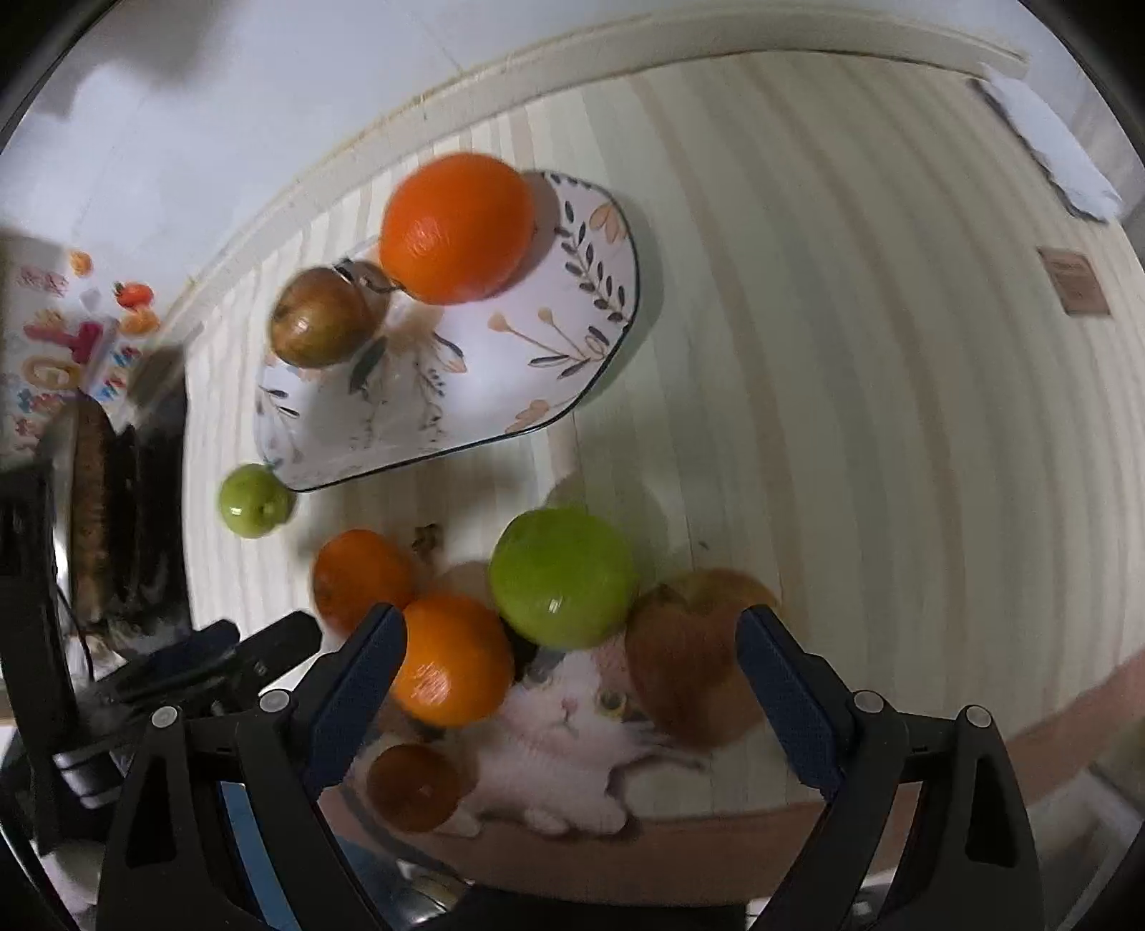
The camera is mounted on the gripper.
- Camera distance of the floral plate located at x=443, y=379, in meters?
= 0.232
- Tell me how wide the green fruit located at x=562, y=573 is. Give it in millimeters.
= 57
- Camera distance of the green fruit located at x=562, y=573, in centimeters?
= 15.9
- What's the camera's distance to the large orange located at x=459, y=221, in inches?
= 6.4
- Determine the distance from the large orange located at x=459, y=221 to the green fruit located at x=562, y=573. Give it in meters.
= 0.154
